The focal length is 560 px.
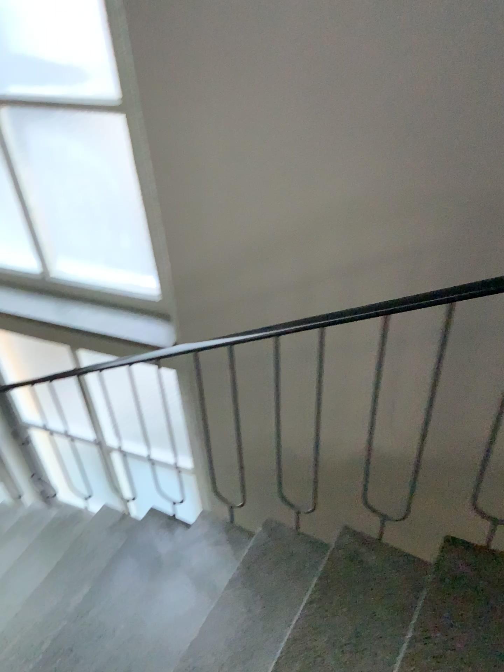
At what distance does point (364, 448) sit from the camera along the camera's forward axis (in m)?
2.26

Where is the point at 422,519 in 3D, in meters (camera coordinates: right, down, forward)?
(0.73, 0.81, 2.37)

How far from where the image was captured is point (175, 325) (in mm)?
2254

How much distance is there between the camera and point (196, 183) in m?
1.79

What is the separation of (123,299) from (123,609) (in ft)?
4.23

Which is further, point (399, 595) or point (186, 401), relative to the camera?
point (186, 401)

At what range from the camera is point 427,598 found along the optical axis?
1474 millimetres

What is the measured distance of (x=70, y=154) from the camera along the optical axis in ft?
7.29

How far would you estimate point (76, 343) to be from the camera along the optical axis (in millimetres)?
2729

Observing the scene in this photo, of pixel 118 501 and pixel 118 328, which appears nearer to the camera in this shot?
pixel 118 328

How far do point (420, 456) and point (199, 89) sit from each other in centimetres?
153

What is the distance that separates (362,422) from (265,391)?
40cm

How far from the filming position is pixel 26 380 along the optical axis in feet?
10.7

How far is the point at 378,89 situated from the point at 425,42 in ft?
0.49

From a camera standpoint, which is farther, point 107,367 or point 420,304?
point 107,367

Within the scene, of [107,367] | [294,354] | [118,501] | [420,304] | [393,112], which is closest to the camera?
[420,304]

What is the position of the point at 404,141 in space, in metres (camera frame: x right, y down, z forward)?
(0.40, -0.49, 1.47)

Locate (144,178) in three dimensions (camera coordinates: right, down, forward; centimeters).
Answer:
(-37, -52, 196)

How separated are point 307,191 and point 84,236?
1213mm

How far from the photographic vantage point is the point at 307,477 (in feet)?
8.18

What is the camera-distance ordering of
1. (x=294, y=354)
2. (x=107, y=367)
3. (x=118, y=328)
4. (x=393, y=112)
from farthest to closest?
(x=118, y=328) → (x=107, y=367) → (x=294, y=354) → (x=393, y=112)

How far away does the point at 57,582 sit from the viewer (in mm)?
2494

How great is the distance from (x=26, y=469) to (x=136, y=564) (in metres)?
1.80
